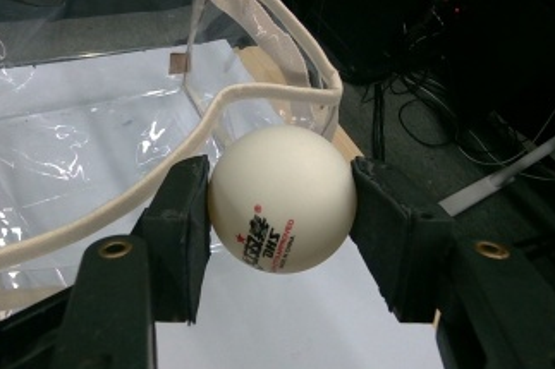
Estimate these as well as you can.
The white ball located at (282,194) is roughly 3 centimeters across.
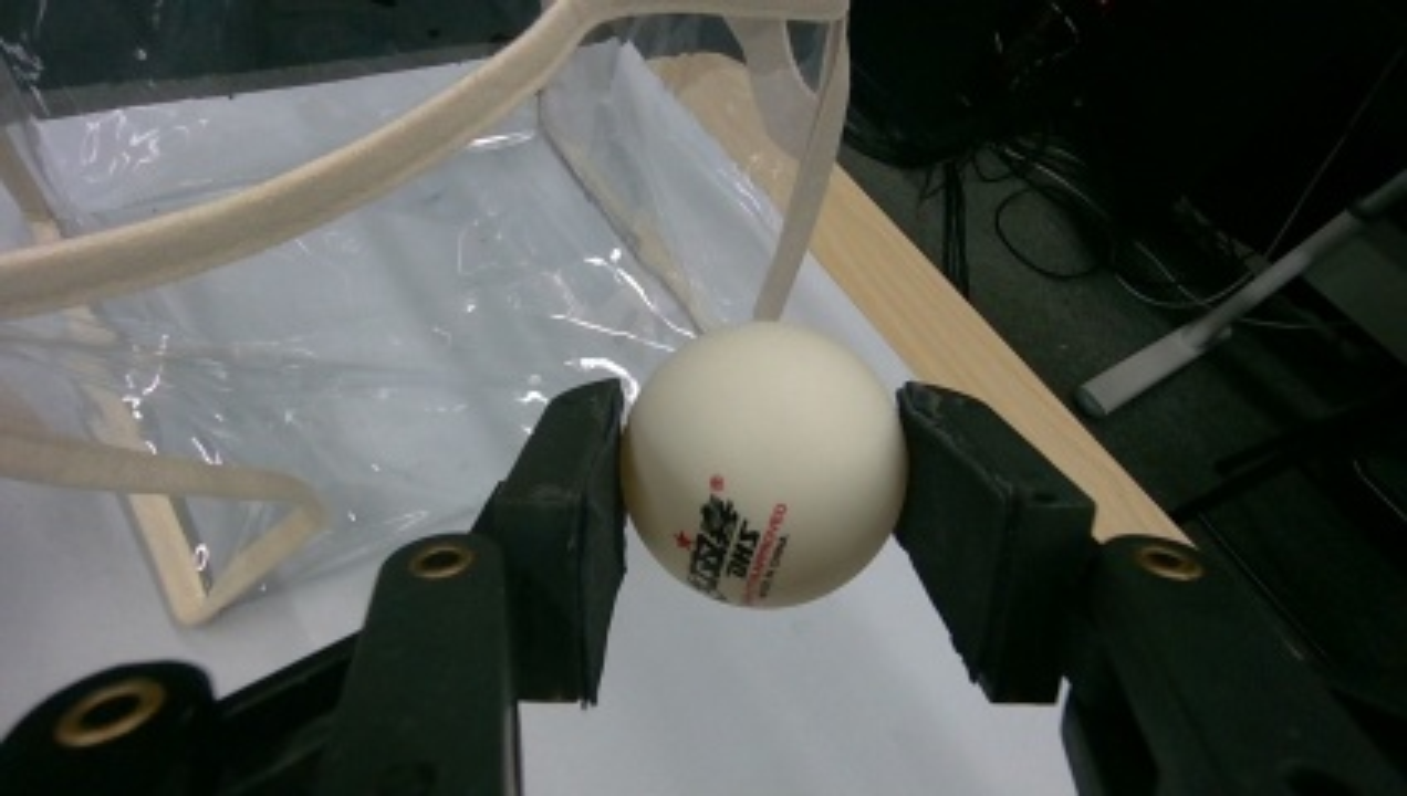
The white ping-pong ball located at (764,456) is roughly 3 centimeters across.
